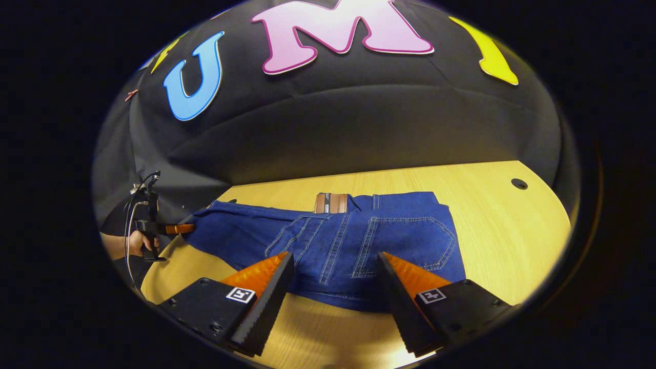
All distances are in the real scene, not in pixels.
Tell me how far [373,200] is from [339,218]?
0.072m

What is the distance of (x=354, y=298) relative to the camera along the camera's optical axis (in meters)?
0.148

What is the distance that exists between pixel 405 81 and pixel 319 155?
11.70 inches

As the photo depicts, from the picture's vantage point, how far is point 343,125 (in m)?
0.344

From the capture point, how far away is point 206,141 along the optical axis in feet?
1.316

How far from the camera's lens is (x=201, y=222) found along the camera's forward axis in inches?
15.66

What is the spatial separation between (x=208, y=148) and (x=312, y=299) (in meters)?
0.556

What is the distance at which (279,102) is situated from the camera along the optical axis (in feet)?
1.004

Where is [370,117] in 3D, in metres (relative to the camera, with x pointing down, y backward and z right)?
(-0.175, -0.317, 0.089)

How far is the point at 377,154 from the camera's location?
39.9 centimetres

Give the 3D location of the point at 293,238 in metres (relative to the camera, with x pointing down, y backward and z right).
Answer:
(0.089, -0.246, -0.056)

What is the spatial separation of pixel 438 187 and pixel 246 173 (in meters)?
0.580

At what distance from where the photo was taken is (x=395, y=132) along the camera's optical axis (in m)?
0.338

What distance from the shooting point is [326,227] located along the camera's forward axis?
10.05 inches

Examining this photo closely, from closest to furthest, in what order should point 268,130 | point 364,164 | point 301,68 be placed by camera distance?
point 301,68 < point 268,130 < point 364,164

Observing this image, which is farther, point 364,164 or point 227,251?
point 364,164
